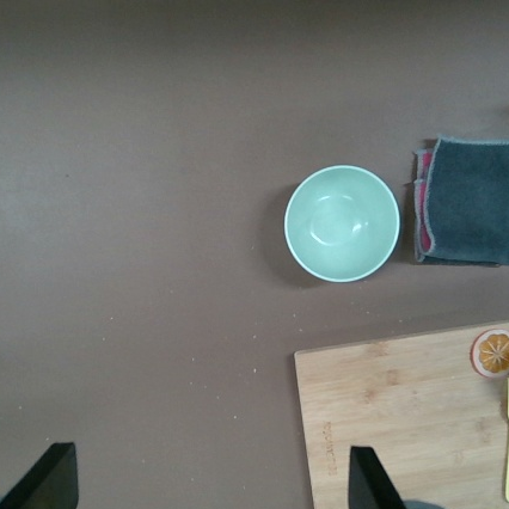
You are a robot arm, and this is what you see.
Operator: Given the gripper's current pointing direction, how far ahead of the fingertips is the green bowl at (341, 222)? Tell me briefly.
Robot: Looks like 365 mm.
Operator: Sideways move to line up with the green bowl, please. Tell me briefly.
Robot: Just about 118 mm to the right.
Operator: Robot, how far up or down in your own frame do you need to shift to line up with the green bowl? Tell me briefly.
Robot: Just 92 mm up.
